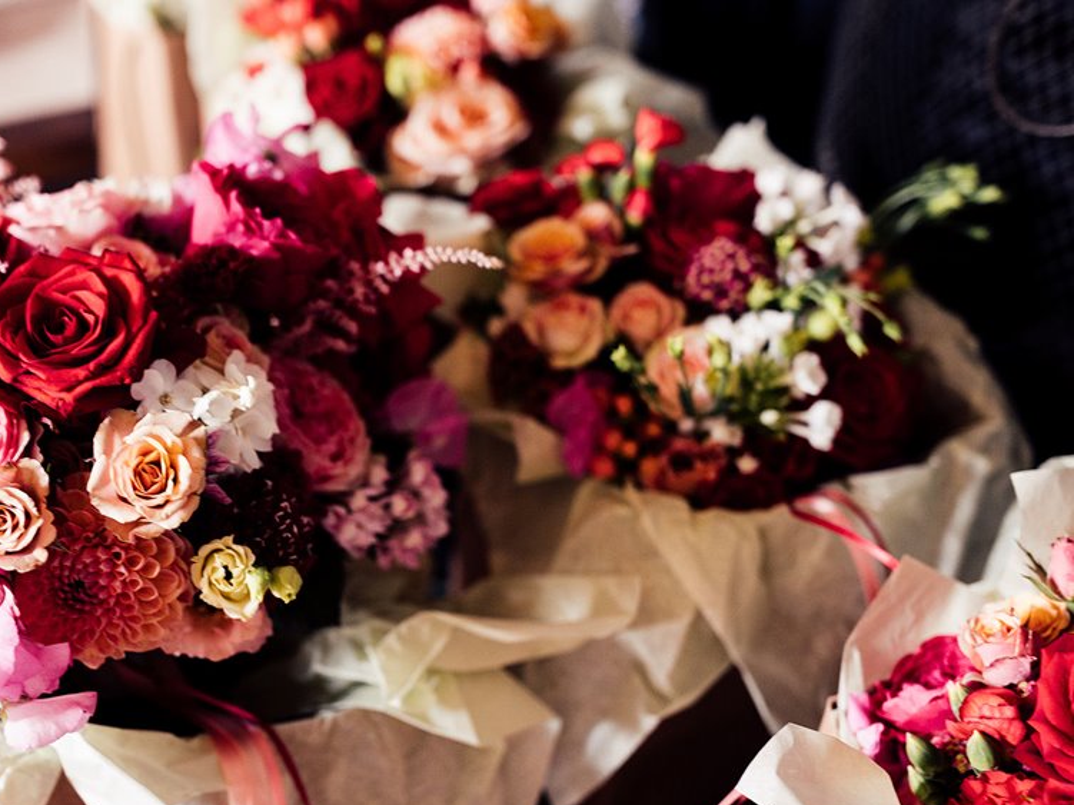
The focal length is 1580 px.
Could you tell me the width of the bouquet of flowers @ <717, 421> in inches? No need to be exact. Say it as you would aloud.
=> Ten inches
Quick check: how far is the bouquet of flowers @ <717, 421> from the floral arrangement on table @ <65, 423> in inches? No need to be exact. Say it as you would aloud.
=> Thirteen inches
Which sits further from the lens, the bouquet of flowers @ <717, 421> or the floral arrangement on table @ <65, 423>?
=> The bouquet of flowers
